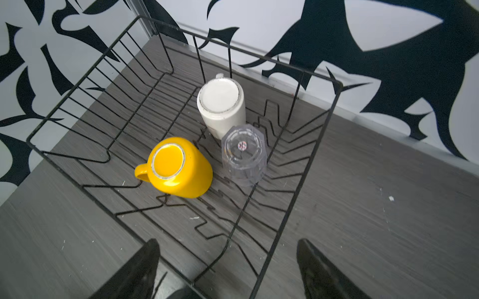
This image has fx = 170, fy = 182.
Prompt: Identify whether the dish rack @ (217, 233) is left or right of the gripper in the image.
Response: left

Prompt: so is the yellow mug @ (177, 169) left of the tool tip or what
True or false?
Response: True

Prompt: Is the fingertip distance to the white mug @ (220, 101) shorter than 10cm? True or false?
Response: False

Prompt: With 6cm more along my pointing direction, would I still be short of the dish rack? True or false?
Response: True

Prompt: Distance from the jaw tips to the yellow mug @ (177, 169) along the approach axis in centimetres? Number only.
Response: 13.0

